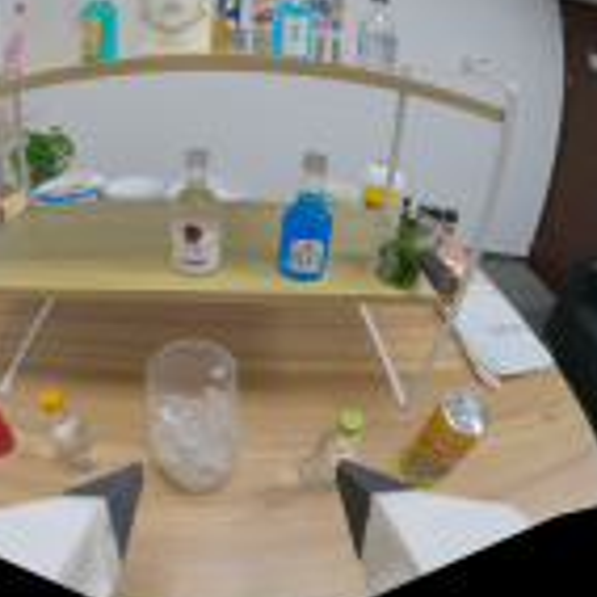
What's the camera's distance to the surface at (283, 132)? Round it. Reply in plain English.
The surface at (283, 132) lies at roughly 190cm from the camera.

How long would a straight line from the blue bottle at (304, 229) to the orange can at (443, 435) be? Round it. Reply in plain English.
Between the blue bottle at (304, 229) and the orange can at (443, 435), the distance is 21cm.

How much is the distance from the small orange-capped bottle at (65, 435) to the green cap at (351, 422)? Round it. Reply in plain English.
The estimated distance from the green cap at (351, 422) to the small orange-capped bottle at (65, 435) is 23cm.

The red label at (195, 220) — depth? Round it. Reply in plain English.
From the lens, the red label at (195, 220) is about 25cm away.

